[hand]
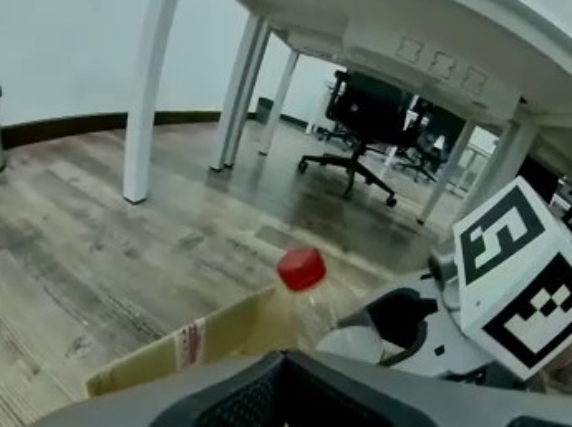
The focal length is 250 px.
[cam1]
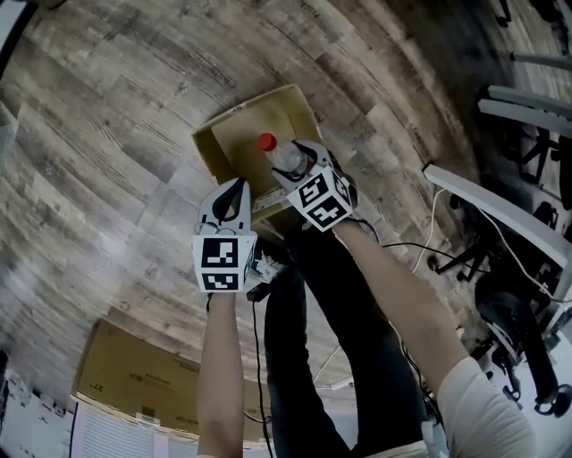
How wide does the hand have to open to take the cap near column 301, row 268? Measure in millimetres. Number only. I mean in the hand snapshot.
31
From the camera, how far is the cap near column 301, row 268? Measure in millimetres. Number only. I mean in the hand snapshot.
156
